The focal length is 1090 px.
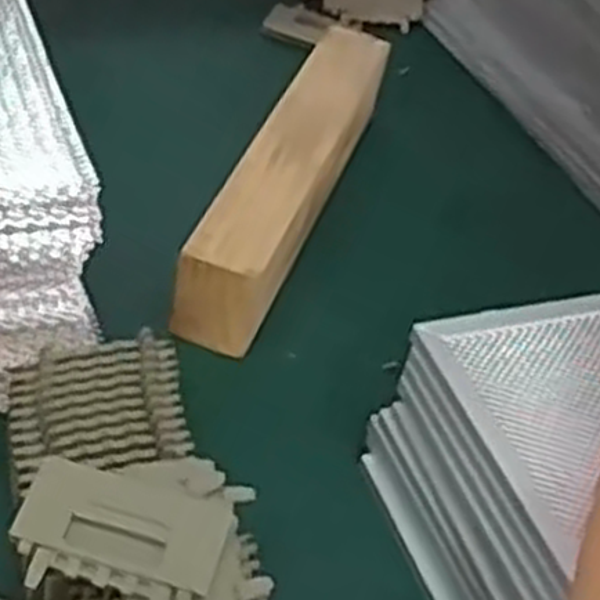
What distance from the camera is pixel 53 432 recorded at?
1.662 feet

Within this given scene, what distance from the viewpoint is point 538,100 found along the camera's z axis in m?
0.856

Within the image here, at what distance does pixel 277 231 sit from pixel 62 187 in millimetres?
154

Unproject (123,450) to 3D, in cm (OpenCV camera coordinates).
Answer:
(-8.3, 7.0, 50.4)

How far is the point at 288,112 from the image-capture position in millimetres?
691

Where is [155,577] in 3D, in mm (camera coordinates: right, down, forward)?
(-59, 112, 435)

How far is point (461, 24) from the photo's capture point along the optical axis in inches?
35.24

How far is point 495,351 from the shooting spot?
0.534 meters

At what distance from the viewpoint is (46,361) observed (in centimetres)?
53.3

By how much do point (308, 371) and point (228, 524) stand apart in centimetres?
17.6

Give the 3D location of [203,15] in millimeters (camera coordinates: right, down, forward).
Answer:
(-78, -229, 872)

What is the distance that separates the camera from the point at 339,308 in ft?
2.154

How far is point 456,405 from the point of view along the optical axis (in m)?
0.512

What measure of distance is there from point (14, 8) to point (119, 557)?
324mm

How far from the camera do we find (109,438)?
0.507 m

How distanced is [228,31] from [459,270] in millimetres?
307
